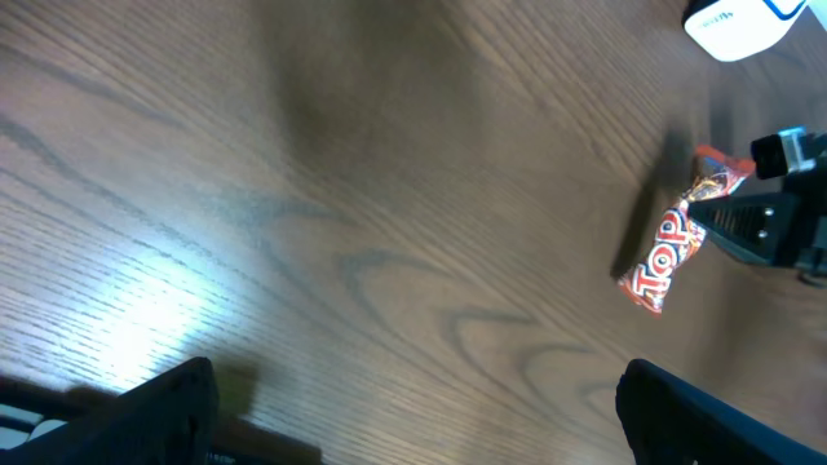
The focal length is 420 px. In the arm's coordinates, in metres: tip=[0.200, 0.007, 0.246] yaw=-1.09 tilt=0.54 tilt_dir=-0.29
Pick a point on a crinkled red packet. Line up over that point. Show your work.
Crinkled red packet: at (644, 283)
Where the gripper would land: (288, 251)
Error right in the picture ~ 0.337 m
Error up in the picture ~ -0.040 m
Picture right, in the arm's axes = (cos(yaw), sin(yaw)) = (cos(-1.09), sin(-1.09)) = (0.462, -0.887)
Picture up, in the arm's axes = (-sin(yaw), cos(yaw)) = (0.887, 0.462)
Move = error right * picture right + error up * picture up = 0.337 * (0.462, -0.887) + (-0.040) * (0.887, 0.462) = (0.120, -0.317) m
Goal = tip + move = (0.200, 0.007) + (0.120, -0.317) = (0.320, -0.310) m
Distance to move = sqrt(0.120**2 + (-0.317)**2) = 0.339 m
Lined up to begin with (within 0.02 m)? 0.339 >= 0.02, so no
